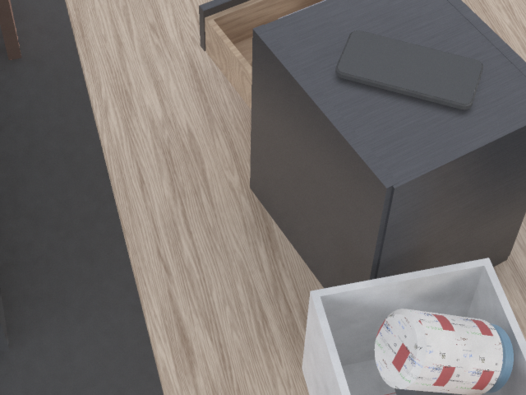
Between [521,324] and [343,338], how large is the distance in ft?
0.81

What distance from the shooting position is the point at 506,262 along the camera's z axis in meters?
1.31

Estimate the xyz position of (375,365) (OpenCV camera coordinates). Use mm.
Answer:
(133, 199, 1209)

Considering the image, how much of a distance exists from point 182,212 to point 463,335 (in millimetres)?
472

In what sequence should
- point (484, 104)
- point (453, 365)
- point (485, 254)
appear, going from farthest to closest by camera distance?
point (485, 254) > point (484, 104) > point (453, 365)

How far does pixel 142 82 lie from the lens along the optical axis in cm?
148.6

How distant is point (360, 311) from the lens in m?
1.11

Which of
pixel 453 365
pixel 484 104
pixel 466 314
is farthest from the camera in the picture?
pixel 466 314

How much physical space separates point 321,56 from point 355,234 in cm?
19.9

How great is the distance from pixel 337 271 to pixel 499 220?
0.657ft

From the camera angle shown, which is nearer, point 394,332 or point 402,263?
point 394,332

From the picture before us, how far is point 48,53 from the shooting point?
2.42 metres

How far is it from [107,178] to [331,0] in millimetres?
1117

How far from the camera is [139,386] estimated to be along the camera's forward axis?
1897 mm

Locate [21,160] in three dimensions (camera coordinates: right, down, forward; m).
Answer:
(-0.525, -0.080, 2.221)

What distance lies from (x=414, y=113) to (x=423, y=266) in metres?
0.20

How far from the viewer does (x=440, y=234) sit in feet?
3.75

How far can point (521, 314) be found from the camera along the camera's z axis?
4.133 feet

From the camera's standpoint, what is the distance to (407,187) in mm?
1022

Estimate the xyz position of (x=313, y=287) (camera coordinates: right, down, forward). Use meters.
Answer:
(0.063, 0.113, 1.277)

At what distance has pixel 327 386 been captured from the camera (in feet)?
3.50

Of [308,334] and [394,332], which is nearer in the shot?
[394,332]
